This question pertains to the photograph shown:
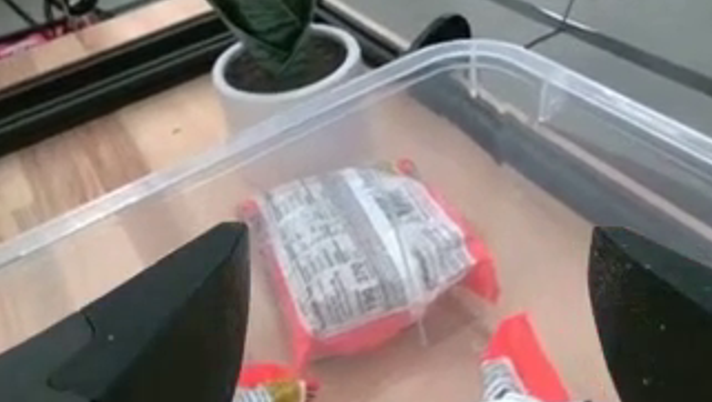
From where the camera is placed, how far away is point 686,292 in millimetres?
83

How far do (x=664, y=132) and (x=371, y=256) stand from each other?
169 millimetres

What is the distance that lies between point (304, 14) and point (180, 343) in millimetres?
383

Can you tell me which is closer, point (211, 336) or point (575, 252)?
point (211, 336)

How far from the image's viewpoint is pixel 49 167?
55.8 centimetres

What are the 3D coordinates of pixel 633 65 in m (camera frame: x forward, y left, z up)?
(2.398, -0.921, 0.451)

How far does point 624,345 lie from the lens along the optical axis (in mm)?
98

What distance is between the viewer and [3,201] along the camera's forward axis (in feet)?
1.743

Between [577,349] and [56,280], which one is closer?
[56,280]

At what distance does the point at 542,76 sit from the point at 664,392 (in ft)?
0.702

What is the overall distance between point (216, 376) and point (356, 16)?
0.591 metres

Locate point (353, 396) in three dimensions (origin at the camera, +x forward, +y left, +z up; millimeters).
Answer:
(360, 1, -93)

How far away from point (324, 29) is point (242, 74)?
0.064m

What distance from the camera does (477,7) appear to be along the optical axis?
2844mm

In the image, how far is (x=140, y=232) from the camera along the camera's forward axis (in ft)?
0.873

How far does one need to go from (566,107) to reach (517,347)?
104 mm

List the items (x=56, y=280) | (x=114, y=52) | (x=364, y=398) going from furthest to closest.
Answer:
(x=114, y=52)
(x=364, y=398)
(x=56, y=280)

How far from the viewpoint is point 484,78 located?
1.040ft

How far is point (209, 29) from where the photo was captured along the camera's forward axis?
0.697 m

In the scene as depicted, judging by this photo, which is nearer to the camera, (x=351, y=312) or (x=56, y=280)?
(x=56, y=280)

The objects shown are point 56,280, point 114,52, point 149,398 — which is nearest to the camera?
point 149,398

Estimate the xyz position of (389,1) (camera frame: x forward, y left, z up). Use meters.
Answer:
(2.995, -0.139, 0.836)

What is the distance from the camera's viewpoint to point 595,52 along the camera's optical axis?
248.7 cm
